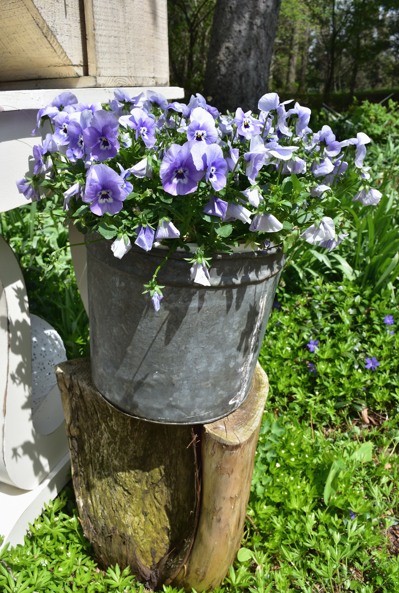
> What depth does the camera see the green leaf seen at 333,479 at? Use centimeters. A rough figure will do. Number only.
100
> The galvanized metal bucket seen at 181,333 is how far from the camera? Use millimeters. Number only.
674
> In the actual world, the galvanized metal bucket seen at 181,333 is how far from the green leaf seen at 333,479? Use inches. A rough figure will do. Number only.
21
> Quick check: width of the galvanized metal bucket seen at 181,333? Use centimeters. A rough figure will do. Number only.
25
